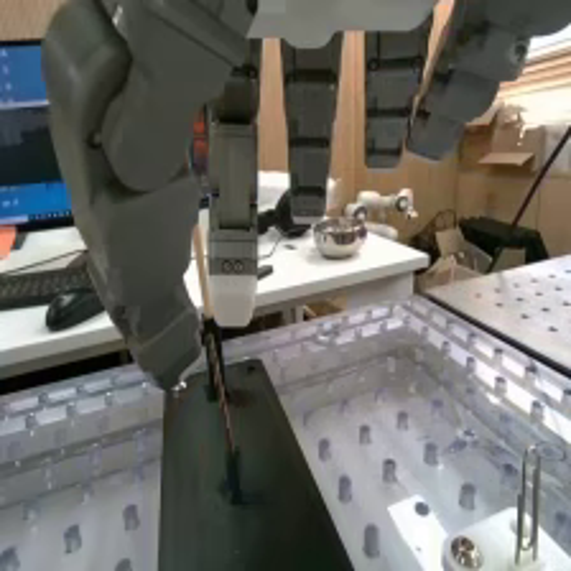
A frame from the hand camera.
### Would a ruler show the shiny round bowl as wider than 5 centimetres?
Yes.

